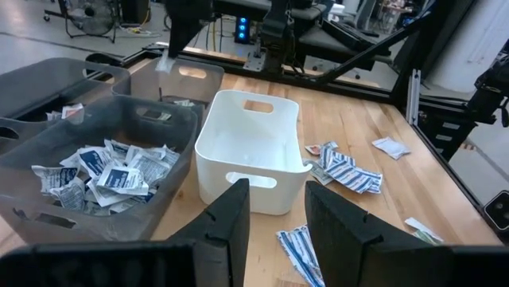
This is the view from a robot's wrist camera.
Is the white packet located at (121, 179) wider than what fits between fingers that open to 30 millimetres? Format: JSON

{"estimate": true}

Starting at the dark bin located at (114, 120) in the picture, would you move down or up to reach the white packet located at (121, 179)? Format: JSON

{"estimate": "down"}

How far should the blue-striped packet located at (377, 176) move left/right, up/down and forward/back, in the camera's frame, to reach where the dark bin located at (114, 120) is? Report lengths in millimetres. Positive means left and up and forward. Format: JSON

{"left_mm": 373, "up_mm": 79, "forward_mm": -6}

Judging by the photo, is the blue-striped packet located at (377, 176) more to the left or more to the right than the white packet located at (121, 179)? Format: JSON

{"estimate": "right"}

